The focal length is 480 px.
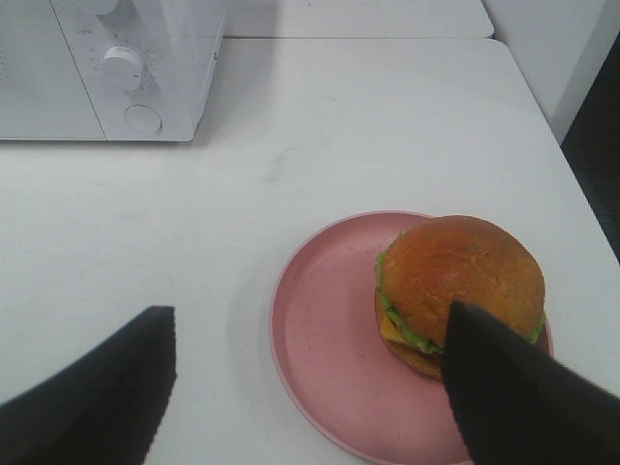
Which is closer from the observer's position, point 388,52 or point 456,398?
point 456,398

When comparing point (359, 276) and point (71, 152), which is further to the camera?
point (71, 152)

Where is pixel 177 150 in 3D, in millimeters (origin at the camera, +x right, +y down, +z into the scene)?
(-145, -69, 532)

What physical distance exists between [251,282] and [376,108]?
11.09 inches

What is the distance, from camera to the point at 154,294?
0.412m

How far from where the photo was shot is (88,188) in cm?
49.6

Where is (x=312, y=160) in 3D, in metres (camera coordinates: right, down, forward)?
(0.002, -0.058, 0.523)

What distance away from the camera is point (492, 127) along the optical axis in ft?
1.843

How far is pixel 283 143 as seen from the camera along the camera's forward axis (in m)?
0.541

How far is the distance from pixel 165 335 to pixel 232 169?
1.359 feet

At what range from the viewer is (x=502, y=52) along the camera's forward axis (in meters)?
0.670

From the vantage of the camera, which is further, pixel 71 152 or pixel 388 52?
pixel 388 52

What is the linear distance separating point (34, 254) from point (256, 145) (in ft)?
0.789

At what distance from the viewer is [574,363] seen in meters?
0.371

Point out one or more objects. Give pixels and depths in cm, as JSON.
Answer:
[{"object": "microwave", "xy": [107, 68], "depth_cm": 43.3}, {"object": "pink plate", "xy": [324, 330], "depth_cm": 37.9}, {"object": "burger", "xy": [461, 271], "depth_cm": 30.0}]

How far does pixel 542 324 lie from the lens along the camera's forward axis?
0.327 meters

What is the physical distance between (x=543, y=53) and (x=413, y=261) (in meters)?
0.410

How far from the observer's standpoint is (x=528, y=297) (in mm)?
299
